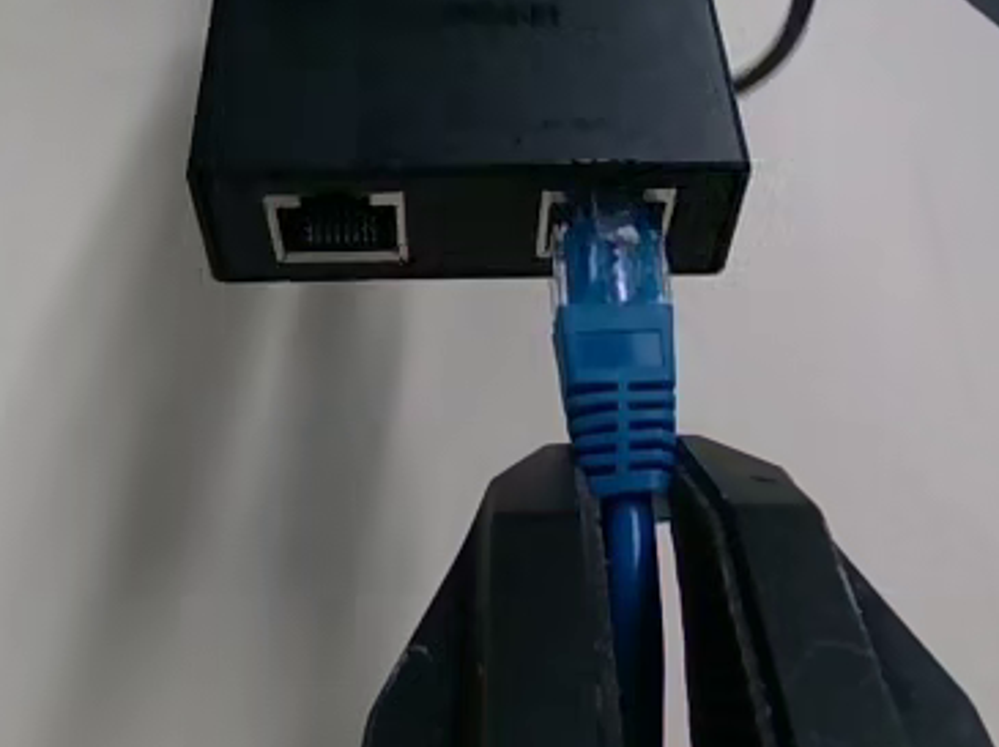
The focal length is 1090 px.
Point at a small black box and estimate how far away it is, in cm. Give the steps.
Position in the image: (469, 75)
Edge pixels: (201, 86), (726, 86)
Apparent span = 726 - 201 = 525 px
Actual span ≈ 6.5 cm
Depth = focal length * actual span / apparent span = 1090 * 6.5 / 525 = 13.5 cm
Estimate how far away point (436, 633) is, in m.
0.08
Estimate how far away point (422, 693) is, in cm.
6.9
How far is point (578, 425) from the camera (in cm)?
9.8
